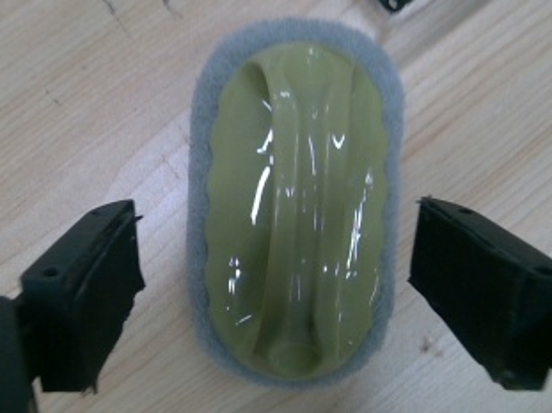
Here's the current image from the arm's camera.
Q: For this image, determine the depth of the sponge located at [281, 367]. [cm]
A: Around 12 centimetres
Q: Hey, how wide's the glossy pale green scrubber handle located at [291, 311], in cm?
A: Around 5 centimetres
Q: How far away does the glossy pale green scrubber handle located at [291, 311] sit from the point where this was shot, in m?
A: Around 0.12 metres
